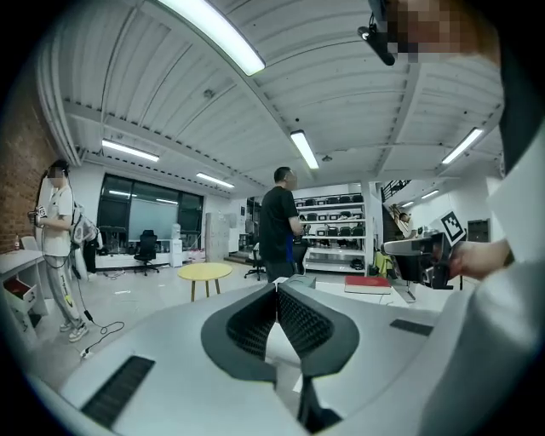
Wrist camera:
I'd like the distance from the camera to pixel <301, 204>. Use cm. 377.3 centimeters
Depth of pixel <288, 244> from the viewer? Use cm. 112.4 centimeters
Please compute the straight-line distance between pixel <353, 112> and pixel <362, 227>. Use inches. 101.3 inches
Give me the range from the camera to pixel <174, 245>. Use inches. 129.7 inches
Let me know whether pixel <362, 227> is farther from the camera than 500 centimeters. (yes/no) No
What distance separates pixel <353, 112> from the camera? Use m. 1.430 meters
